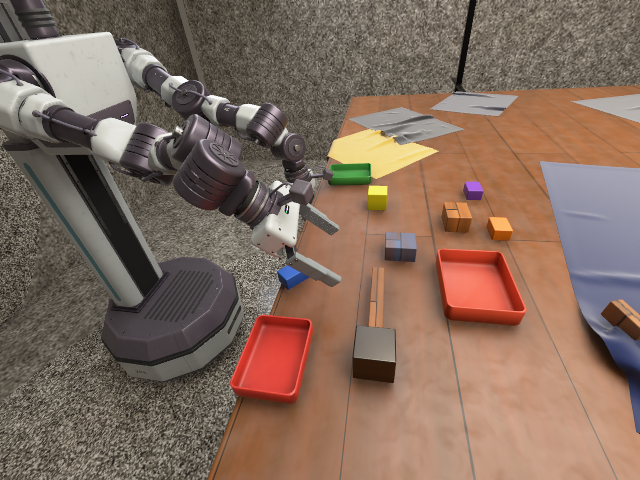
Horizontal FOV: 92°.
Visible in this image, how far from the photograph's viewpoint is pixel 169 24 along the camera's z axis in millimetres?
2652

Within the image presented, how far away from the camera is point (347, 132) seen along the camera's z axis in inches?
47.89

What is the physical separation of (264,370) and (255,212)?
0.736ft

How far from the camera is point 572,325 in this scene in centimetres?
46.4

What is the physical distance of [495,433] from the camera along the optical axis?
1.184 feet

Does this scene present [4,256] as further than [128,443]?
Yes

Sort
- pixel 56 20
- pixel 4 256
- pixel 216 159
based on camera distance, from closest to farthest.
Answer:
1. pixel 216 159
2. pixel 4 256
3. pixel 56 20

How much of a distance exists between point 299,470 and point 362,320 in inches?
8.67

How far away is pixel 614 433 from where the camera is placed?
351 mm

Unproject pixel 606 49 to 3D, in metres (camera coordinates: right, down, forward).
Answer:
(1.880, -1.250, 2.045)

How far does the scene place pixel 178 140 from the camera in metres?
0.43

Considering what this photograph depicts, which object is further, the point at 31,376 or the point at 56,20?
the point at 56,20

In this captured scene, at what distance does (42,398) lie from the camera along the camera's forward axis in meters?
1.23

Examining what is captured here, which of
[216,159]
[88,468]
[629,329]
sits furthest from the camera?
[88,468]

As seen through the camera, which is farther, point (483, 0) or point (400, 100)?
point (483, 0)

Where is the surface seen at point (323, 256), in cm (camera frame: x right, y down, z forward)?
(0.7, 3.4, 63.6)

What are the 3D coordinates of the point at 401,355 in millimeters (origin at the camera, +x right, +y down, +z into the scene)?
(117, 166, 448)

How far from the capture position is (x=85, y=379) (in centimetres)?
128.6

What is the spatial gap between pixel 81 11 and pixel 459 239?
2548 millimetres

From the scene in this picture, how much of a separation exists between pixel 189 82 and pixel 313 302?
2.141 feet

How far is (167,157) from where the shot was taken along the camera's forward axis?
526 mm

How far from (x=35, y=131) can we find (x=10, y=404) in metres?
1.25

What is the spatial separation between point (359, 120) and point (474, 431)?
1.20 metres
